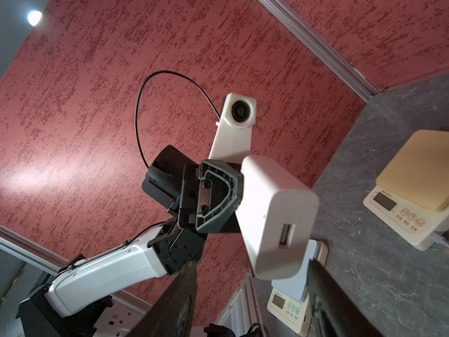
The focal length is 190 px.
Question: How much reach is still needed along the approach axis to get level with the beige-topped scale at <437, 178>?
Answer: 18.8 cm along the approach axis.

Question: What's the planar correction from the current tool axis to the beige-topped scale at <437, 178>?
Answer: Move 28.5 cm to the right and 5.7 cm down.

